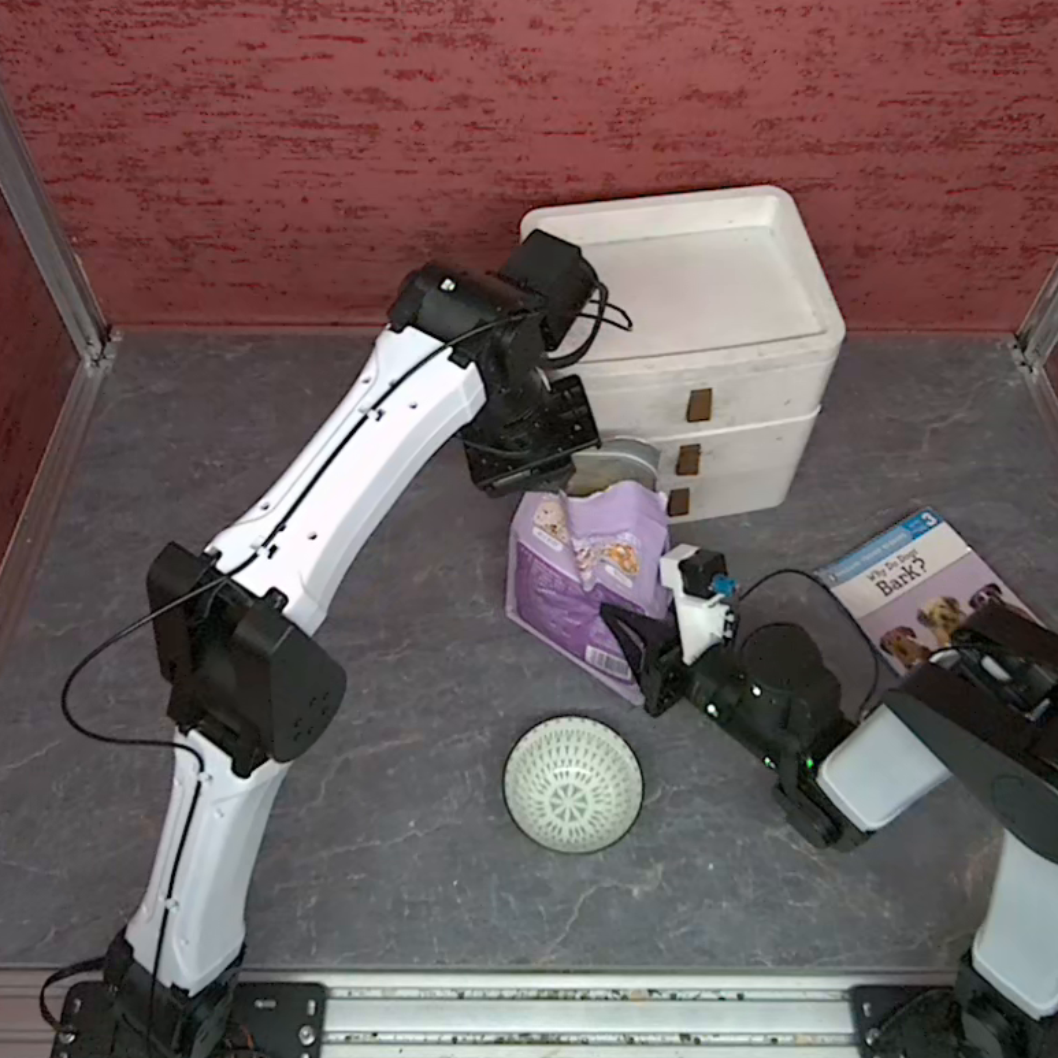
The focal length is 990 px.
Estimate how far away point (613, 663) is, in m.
0.90
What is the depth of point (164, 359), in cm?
121.0
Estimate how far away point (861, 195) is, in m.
1.11
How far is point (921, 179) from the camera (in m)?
1.09
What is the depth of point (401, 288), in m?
0.62
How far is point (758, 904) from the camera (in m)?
0.82
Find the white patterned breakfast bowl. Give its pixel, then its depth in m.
(572, 784), 0.870 m
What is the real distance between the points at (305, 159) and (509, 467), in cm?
50.9
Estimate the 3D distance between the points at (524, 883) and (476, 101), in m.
0.74
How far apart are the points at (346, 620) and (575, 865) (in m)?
0.32
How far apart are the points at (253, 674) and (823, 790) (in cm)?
43.0
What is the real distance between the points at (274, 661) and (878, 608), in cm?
68.3
